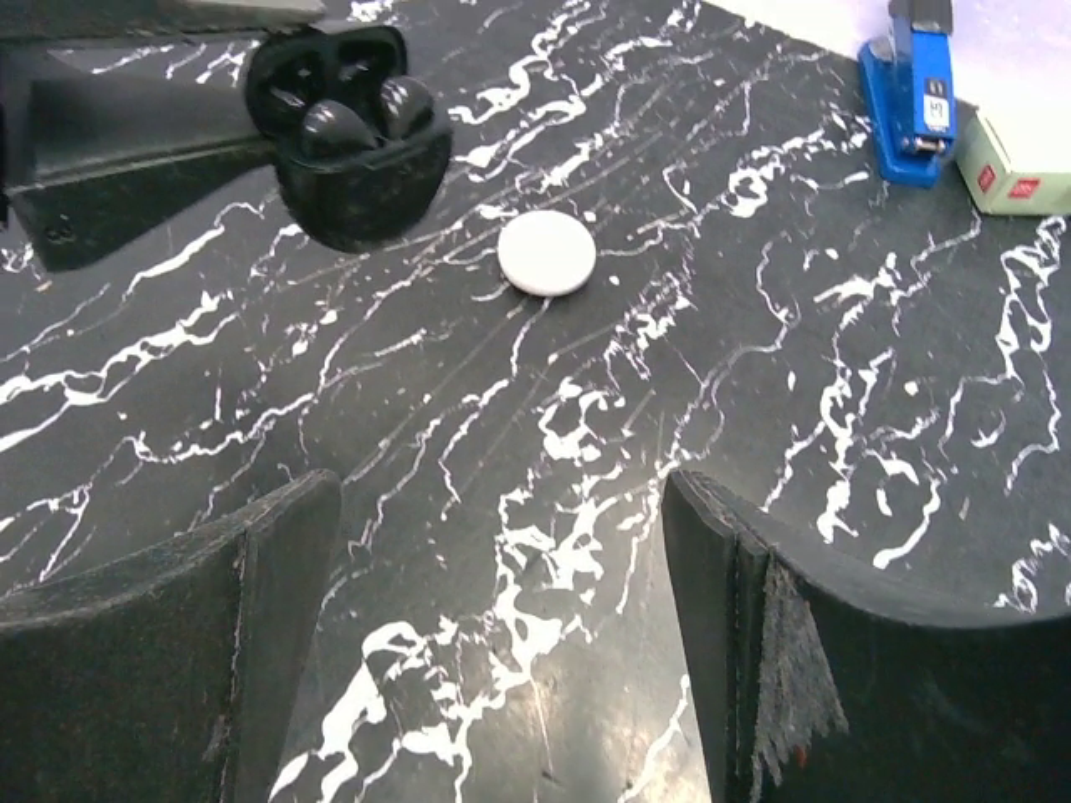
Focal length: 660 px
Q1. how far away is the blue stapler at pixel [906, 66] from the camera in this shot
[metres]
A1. Approximately 0.403 m.

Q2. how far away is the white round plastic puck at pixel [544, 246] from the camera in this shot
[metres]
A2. Approximately 0.333 m.

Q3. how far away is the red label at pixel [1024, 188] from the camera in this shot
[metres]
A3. Approximately 0.368 m.

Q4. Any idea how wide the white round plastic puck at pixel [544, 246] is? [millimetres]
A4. Approximately 49 mm.

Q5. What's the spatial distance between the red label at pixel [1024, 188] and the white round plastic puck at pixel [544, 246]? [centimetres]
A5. Approximately 27.7 cm.

